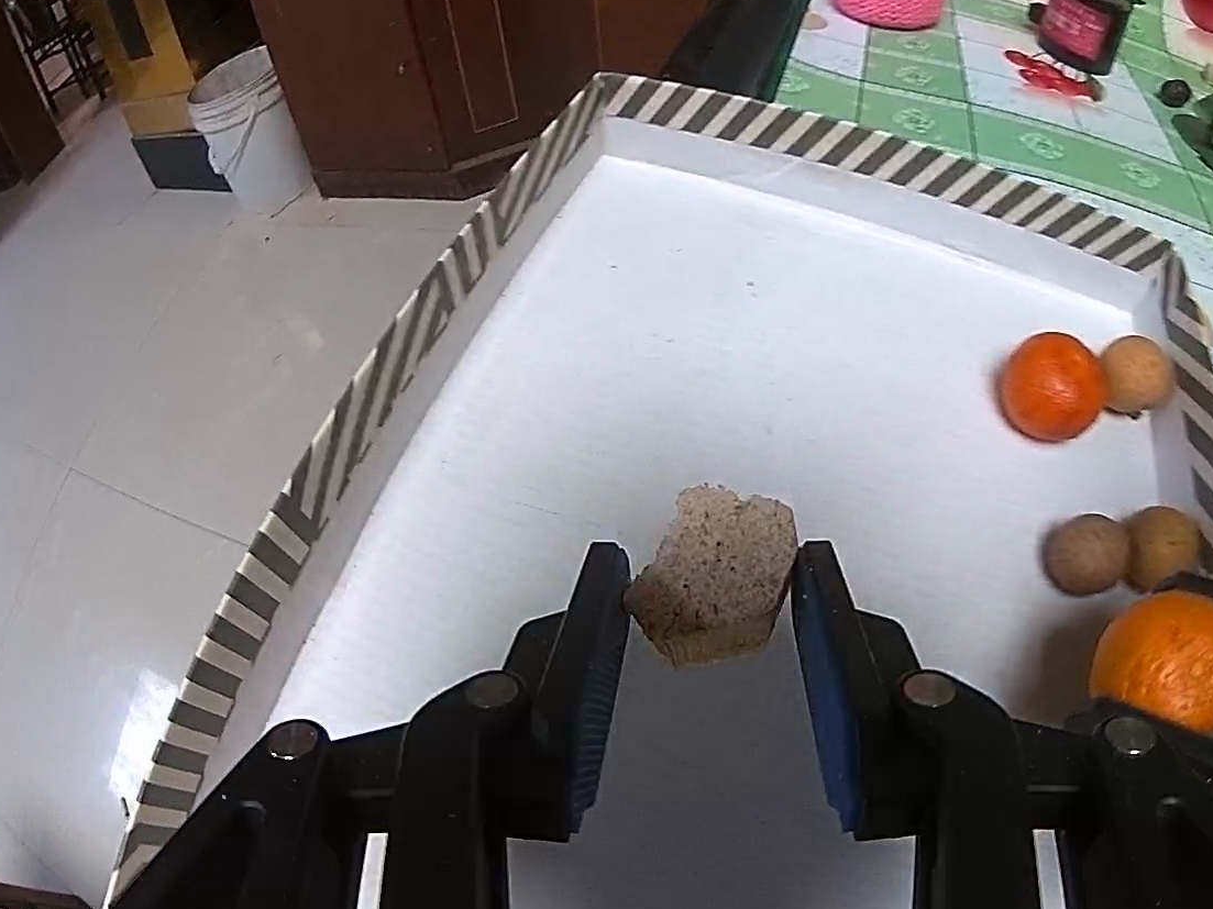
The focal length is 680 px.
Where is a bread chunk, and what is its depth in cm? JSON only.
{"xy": [715, 588], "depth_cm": 11.1}
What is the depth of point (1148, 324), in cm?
21.3
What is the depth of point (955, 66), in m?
0.352
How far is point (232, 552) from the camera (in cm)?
92.9
